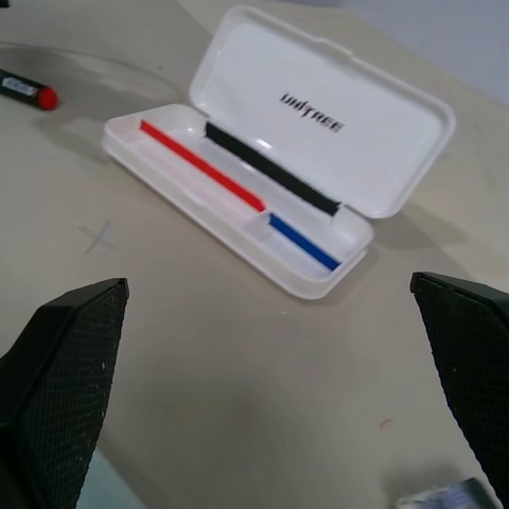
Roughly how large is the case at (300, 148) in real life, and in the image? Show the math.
Real size ≈ 18.8 cm
Edges: (198, 69), (389, 216)
Size in pixels = √((389 - 198)² + (216 - 69)²) = 241 px
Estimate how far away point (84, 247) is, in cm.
23.2
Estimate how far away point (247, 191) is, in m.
0.29
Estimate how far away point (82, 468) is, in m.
0.07
